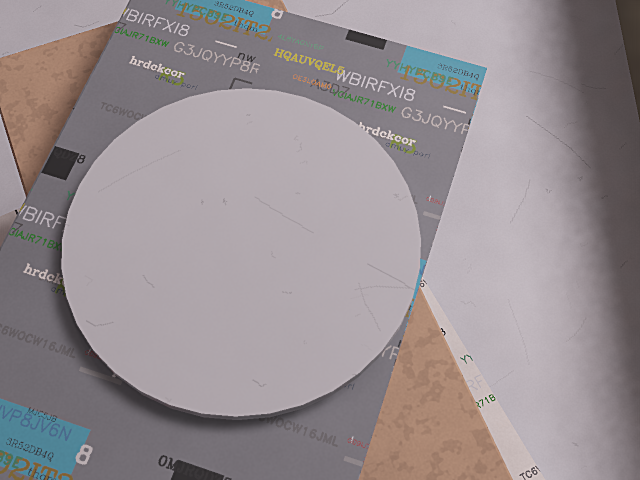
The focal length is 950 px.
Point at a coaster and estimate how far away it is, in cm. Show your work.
Position in the image: (241, 253)
Edge pixels: (62, 254), (419, 254)
Apparent size = 419 - 62 = 357 px
Physical size: about 10.0 cm
Depth = focal length * physical size / apparent size = 950 * 10.0 / 357 = 26.6 cm
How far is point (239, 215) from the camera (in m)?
0.271
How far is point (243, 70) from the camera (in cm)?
29.7
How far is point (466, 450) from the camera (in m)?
0.266
